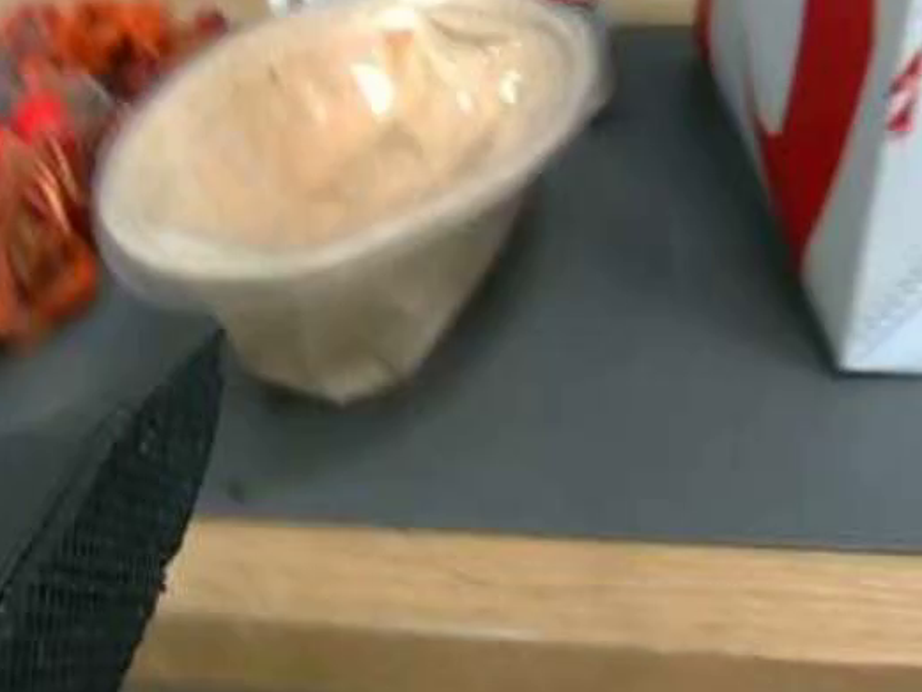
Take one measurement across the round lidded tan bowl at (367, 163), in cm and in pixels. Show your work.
Actual size ≈ 13.1 cm
Edge pixels: (205, 53), (498, 252)
Size in the image = √((498 - 205)² + (252 - 53)²) = 354 px
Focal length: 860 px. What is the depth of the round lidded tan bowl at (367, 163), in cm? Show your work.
Depth = focal length × actual size / size in the image = 860 × 13.1 / 354 = 31.8 cm
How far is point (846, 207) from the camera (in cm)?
28.5
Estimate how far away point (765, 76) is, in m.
0.355
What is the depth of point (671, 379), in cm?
29.8
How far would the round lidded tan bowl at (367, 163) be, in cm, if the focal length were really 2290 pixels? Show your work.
Depth = focal length × actual size / size in the image = 2290 × 13.1 / 354 = 84.7 cm
